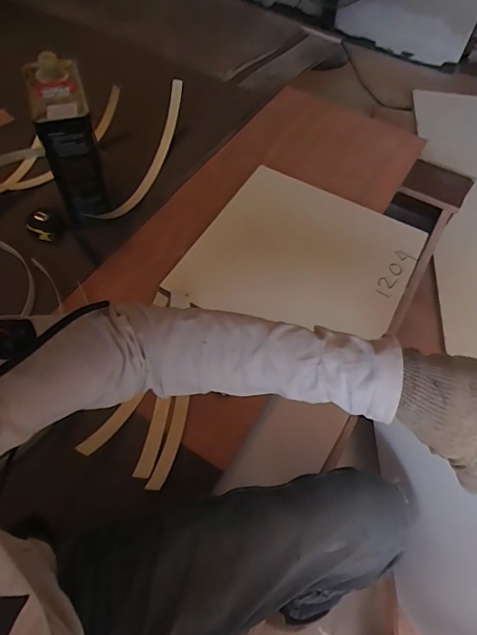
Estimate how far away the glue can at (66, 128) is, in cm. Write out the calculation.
Opposite edges: (42, 51), (85, 223)
Real size ≈ 32.8 cm
Apparent size = √((85 − 42)² + (223 − 51)²) = 177 px
Focal length ≈ 420 px
Depth = focal length × real size / apparent size = 420 × 32.8 / 177 = 77.8 cm
